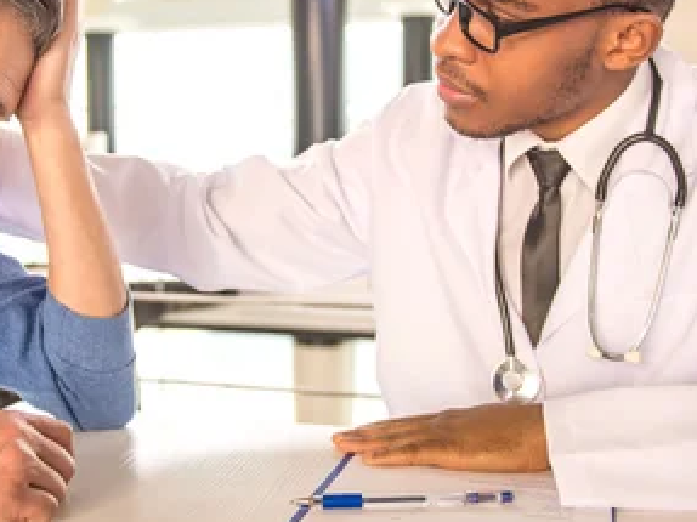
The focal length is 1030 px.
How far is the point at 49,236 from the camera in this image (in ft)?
3.61

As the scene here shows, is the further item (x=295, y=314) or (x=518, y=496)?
(x=295, y=314)

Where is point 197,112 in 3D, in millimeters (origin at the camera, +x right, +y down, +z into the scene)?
(-1083, -1065, 7336)

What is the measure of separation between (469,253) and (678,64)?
368 millimetres

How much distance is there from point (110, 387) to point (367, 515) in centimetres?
40

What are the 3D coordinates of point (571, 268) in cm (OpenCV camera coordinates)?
(25, 1, 119)

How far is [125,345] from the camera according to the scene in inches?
44.8

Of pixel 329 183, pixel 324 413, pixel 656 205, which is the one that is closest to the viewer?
pixel 656 205

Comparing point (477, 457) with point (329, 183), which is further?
point (329, 183)

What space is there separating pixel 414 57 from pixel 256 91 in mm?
1761

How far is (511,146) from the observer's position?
4.37 ft

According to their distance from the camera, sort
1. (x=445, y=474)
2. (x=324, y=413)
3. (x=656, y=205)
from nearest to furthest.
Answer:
(x=445, y=474), (x=656, y=205), (x=324, y=413)

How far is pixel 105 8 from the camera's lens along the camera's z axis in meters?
6.02

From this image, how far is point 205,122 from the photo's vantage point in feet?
24.3

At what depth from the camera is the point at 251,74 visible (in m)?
7.57

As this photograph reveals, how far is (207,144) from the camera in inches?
296

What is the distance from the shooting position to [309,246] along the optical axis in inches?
59.0

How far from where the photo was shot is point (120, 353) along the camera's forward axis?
3.71 feet

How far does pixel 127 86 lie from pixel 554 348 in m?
6.16

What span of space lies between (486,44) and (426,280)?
0.99 feet

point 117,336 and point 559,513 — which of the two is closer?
point 559,513

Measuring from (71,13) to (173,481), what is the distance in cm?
52

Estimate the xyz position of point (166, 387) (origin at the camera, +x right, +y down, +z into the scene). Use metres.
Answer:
(-0.88, 0.61, 4.97)
